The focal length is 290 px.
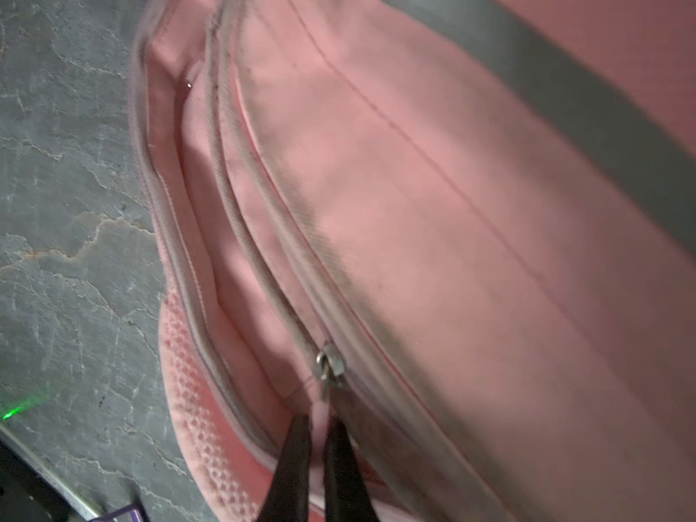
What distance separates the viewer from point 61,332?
18.0 centimetres

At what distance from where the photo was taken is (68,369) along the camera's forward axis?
18.1 cm

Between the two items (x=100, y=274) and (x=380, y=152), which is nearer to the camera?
(x=380, y=152)

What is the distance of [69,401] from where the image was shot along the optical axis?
18.3 centimetres

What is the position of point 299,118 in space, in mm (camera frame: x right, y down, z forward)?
(-15, -41, 89)

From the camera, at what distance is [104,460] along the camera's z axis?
7.17 inches

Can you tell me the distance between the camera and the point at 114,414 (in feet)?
0.59

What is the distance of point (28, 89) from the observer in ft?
0.56

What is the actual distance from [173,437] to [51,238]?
0.477ft

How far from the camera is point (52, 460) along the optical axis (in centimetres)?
18.9

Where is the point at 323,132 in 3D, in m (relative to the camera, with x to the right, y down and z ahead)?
(-0.008, -0.035, 0.086)

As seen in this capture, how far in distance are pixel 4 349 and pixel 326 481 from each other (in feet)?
0.89

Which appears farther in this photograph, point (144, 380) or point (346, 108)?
point (144, 380)

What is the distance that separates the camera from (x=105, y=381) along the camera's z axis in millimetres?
178

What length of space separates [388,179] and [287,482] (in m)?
0.07

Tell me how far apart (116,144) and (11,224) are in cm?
10.1

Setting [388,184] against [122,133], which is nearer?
[388,184]
